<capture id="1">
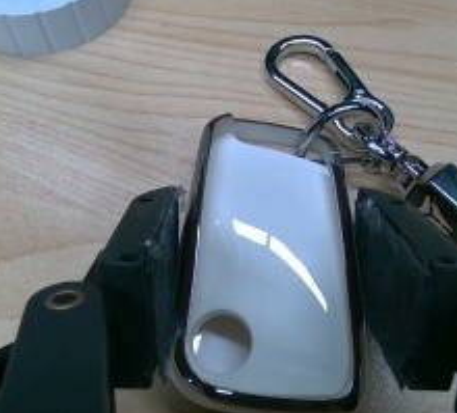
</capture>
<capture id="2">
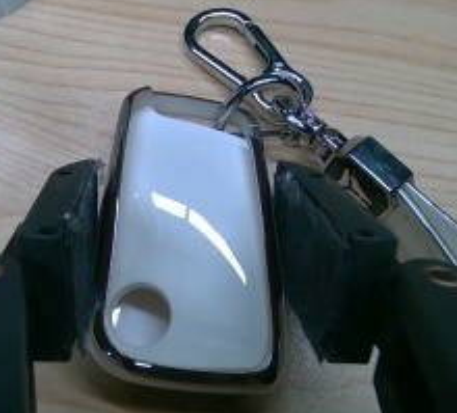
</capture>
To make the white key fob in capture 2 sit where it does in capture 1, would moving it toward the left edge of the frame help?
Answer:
no
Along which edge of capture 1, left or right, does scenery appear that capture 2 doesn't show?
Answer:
left
